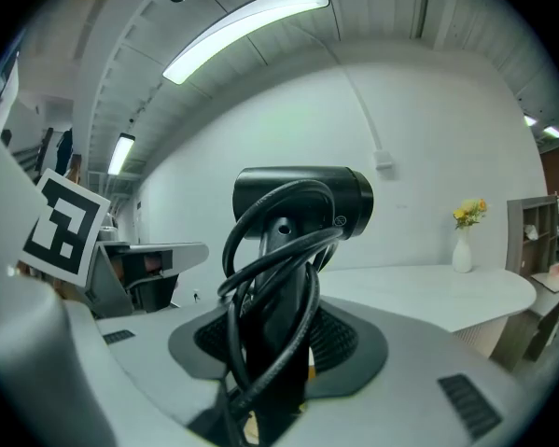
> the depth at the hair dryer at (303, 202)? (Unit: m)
0.106 metres
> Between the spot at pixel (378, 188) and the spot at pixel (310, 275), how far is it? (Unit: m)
0.785 metres
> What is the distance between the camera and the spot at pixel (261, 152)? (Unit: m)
0.951 metres
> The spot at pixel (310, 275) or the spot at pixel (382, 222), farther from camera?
the spot at pixel (382, 222)
